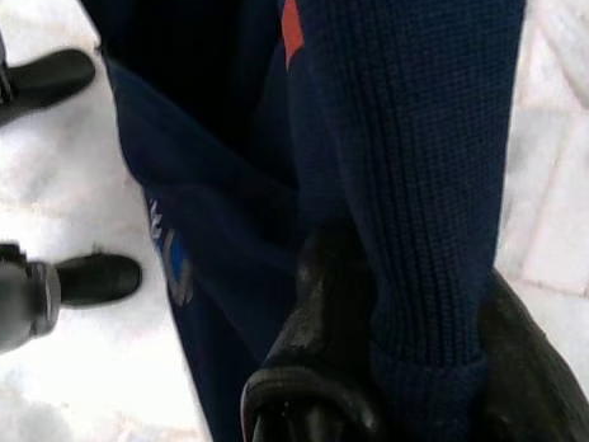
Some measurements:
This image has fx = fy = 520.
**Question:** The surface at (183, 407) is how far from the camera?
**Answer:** About 725mm.

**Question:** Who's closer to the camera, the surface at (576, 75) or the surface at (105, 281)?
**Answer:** The surface at (105, 281).

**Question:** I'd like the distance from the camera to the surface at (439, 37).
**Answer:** About 53mm.

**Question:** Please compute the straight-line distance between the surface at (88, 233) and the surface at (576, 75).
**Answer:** About 812mm.

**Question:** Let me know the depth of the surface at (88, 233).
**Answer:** About 718mm.

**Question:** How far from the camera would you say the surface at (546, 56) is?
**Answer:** About 823mm.

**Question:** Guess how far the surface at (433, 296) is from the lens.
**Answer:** About 57mm.

